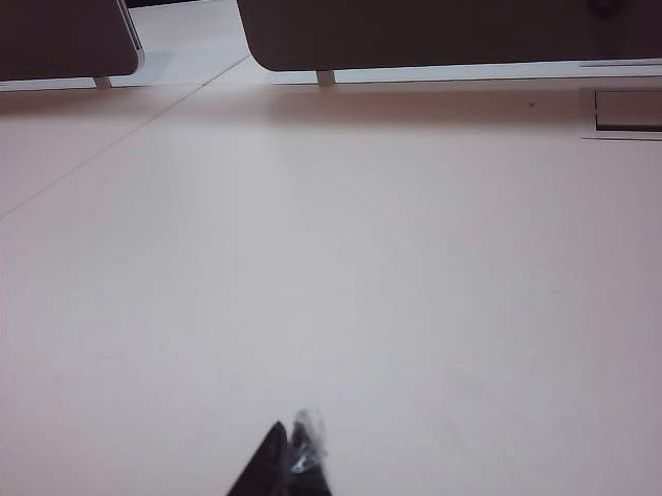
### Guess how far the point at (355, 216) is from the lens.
37.4 cm

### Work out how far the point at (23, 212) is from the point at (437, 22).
47.3 cm

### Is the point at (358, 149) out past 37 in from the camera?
no

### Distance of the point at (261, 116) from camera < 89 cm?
yes

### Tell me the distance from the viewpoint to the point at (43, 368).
29.3 cm

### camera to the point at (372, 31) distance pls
56.1 cm

